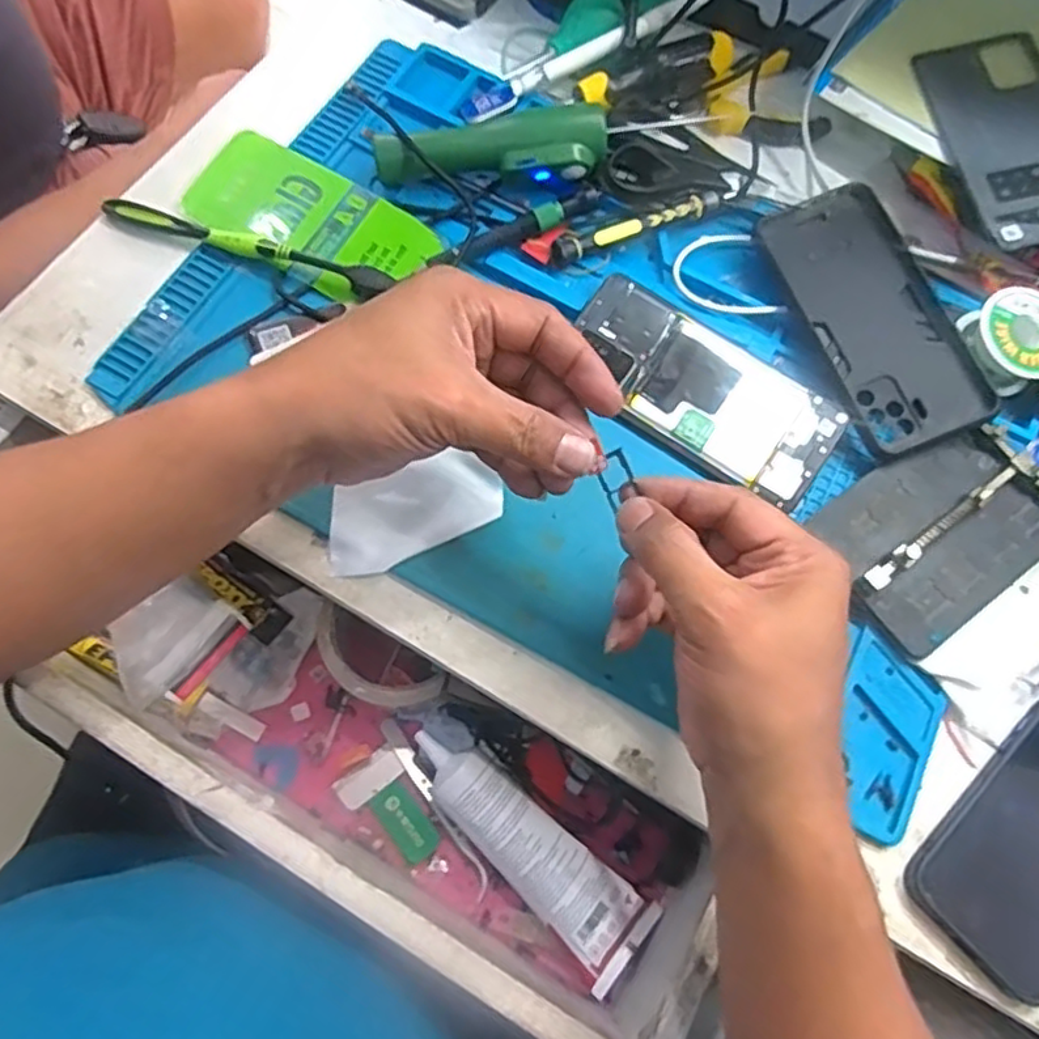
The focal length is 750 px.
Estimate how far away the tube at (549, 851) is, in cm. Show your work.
Edges: (422, 729), (621, 973)
True span across the view ≈ 17.4 cm
Span in the image = √((621 − 422)² + (973 − 729)²) = 315 px
Distance from the camera = focal length × true span / span in the image = 750 × 17.4 / 315 = 41.4 cm
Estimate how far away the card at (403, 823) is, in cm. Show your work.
Edges: (382, 789), (430, 858)
True span across the view ≈ 4.8 cm
Span in the image = √((430 − 382)² + (858 − 789)²) = 84 px
Distance from the camera = focal length × true span / span in the image = 750 × 4.8 / 84 = 42.9 cm
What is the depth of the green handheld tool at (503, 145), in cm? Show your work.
Edges: (373, 152), (608, 136)
True span across the view ≈ 13.8 cm
Span in the image = √((608 − 373)² + (152 − 136)²) = 236 px
Distance from the camera = focal length × true span / span in the image = 750 × 13.8 / 236 = 43.9 cm
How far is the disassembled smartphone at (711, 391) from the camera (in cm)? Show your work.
Edges: (576, 318), (822, 467)
True span across the view ≈ 16.0 cm
Span in the image = √((822 − 576)² + (467 − 318)²) = 288 px
Distance from the camera = focal length × true span / span in the image = 750 × 16.0 / 288 = 41.7 cm
